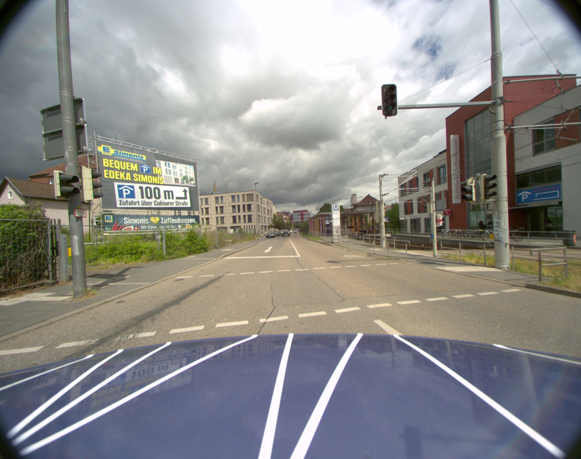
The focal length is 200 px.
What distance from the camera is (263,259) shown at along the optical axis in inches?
474

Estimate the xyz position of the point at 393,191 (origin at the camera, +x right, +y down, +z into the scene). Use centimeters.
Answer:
(810, -320, 1621)

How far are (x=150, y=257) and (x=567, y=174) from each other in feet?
105

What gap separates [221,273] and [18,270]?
5358mm

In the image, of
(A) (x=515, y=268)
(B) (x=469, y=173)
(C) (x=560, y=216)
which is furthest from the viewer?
(B) (x=469, y=173)

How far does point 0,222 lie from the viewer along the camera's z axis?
5312 mm

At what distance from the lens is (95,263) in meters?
10.4

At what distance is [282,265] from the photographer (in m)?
9.75

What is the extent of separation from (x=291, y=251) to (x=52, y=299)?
41.5 feet

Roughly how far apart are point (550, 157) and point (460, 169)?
8364 mm

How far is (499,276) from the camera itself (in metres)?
6.80

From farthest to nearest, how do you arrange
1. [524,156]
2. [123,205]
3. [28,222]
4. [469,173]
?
[469,173]
[524,156]
[123,205]
[28,222]

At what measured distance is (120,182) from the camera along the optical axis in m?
12.9

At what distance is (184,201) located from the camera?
1591 cm

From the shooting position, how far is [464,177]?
85.4ft

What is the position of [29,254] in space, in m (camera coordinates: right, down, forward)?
(-7.47, 0.66, 5.81)

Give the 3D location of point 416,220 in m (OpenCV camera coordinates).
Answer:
(23.85, -2.12, 38.86)

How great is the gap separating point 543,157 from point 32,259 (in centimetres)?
3373

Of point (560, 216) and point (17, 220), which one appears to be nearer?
point (17, 220)

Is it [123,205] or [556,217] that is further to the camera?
[556,217]

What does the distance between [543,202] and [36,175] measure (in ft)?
199

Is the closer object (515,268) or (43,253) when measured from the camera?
(43,253)

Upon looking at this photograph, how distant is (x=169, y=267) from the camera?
9.81m
